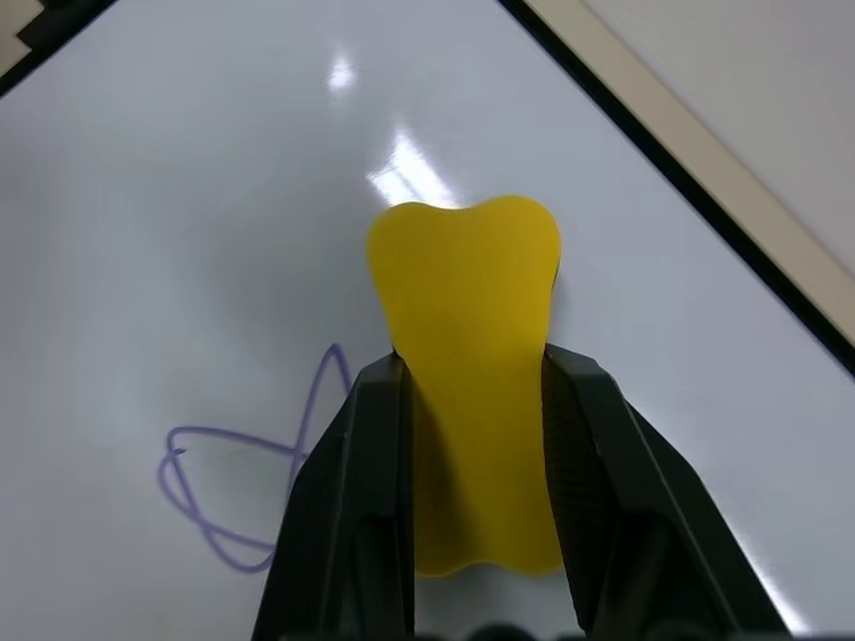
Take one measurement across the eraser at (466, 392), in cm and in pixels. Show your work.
Actual size: about 6.3 cm
Edges: (461, 208), (471, 563)
Size in the image = sqrt((471 - 461)^2 + (563 - 208)^2) = 355 px
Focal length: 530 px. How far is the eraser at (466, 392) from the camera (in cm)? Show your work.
Depth = focal length * actual size / size in the image = 530 * 6.3 / 355 = 9.4 cm
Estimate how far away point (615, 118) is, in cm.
11.9
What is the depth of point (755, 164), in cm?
11.9
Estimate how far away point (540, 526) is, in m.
0.092
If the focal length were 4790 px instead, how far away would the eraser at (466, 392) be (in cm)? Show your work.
Depth = focal length * actual size / size in the image = 4790 * 6.3 / 355 = 85.0 cm
